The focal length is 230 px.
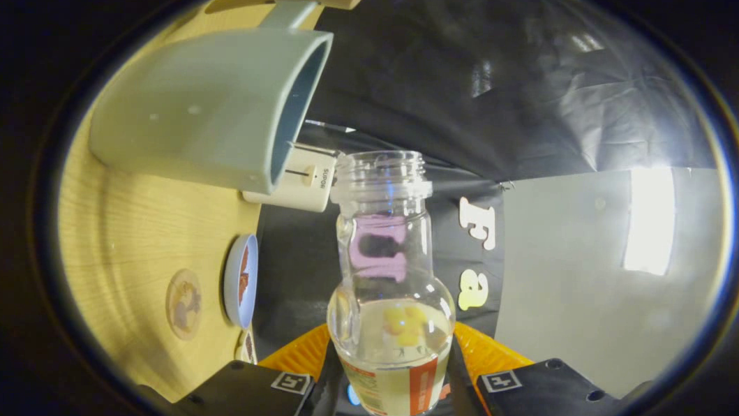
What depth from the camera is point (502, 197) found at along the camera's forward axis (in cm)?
149.5

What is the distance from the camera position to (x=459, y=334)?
101mm

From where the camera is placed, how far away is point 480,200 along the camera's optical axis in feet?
4.417

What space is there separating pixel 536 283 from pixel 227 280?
180.7 cm

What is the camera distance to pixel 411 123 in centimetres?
91.8

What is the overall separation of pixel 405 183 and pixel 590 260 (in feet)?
5.509

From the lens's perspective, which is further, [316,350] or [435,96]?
[435,96]

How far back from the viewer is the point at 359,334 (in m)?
0.085

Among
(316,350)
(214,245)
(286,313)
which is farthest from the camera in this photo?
(286,313)

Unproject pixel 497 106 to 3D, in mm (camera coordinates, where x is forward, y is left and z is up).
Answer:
(677, -452, 451)

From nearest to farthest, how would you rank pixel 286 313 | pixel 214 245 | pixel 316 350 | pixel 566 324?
pixel 316 350 → pixel 214 245 → pixel 286 313 → pixel 566 324

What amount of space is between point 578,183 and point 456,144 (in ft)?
3.237

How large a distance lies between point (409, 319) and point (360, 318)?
0.021 m

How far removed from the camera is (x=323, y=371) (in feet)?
0.248

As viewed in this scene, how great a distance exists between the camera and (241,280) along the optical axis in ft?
1.127

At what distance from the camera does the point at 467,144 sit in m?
1.020

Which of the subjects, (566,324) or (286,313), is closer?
(286,313)

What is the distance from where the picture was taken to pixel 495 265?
4.145 ft

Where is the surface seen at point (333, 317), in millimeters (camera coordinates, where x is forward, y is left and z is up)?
(96, 19, -58)

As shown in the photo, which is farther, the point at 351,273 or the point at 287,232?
the point at 287,232

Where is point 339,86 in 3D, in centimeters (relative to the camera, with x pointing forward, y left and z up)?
(68.6, 11.7, 48.2)

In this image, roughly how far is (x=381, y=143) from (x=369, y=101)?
0.365m

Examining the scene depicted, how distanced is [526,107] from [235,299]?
1.025 m
